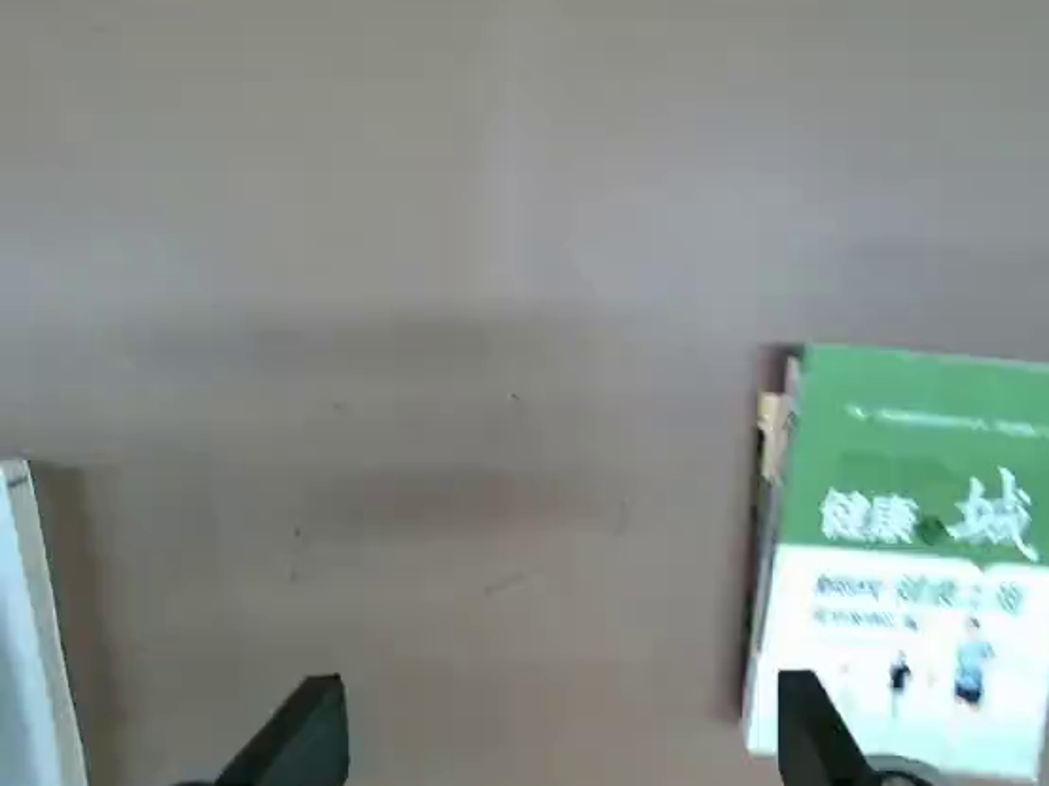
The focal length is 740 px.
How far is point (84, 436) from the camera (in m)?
0.424
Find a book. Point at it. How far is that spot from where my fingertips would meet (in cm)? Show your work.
Where the fingertips would meet: at (568, 675), depth ≈ 15.6 cm
Book: at (928, 514), depth ≈ 40.5 cm
Forward = object depth − fingertip depth = 40.5 − 15.6 = 24.9 cm
Right of the fingertips ≈ 18.6 cm
Down from the fingertips ≈ -0.1 cm
Straight-line distance = √(forward² + right² + down²) = √(24.9² + 18.6² + (-0.1)²) = 31.1 cm
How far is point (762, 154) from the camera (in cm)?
41.1
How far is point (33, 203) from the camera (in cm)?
40.2
